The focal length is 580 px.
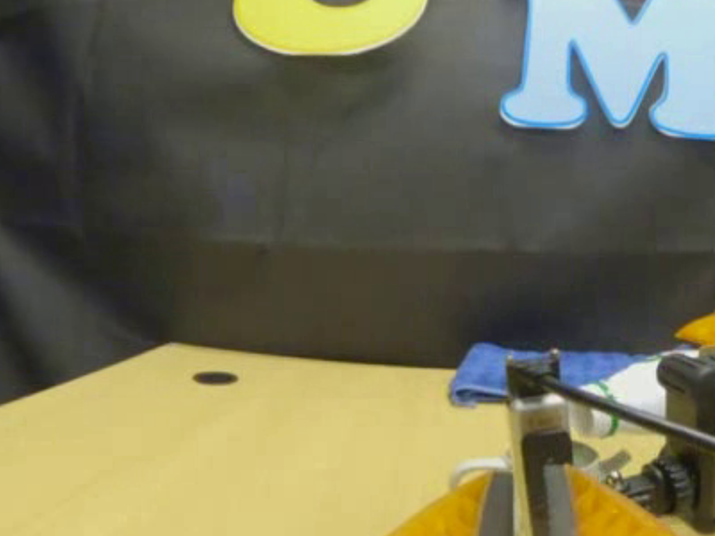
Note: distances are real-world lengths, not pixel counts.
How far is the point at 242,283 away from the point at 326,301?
0.129m

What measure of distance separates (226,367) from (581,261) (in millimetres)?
518

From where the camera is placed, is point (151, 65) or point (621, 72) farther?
point (151, 65)

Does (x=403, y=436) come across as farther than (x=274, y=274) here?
No

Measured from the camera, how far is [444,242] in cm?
76.3

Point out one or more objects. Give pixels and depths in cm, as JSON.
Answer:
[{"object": "wooden table", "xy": [120, 499], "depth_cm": 38.4}, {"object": "blue cloth", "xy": [478, 376], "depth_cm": 66.4}]

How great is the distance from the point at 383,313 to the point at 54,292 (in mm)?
545

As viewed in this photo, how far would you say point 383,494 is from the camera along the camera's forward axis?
1.380ft

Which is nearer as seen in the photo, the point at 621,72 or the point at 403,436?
the point at 403,436

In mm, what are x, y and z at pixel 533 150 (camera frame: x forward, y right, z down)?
(728, 234, -180)

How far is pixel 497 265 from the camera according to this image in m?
0.753

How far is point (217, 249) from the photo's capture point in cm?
82.3

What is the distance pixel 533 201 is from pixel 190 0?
64.3cm

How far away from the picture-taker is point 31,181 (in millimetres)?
838

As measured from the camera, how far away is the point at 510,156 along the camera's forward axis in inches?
28.92

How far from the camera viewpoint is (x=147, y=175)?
82.7 cm

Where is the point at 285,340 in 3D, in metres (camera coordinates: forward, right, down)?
(0.829, -0.109, 0.119)

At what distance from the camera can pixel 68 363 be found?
2.830 ft
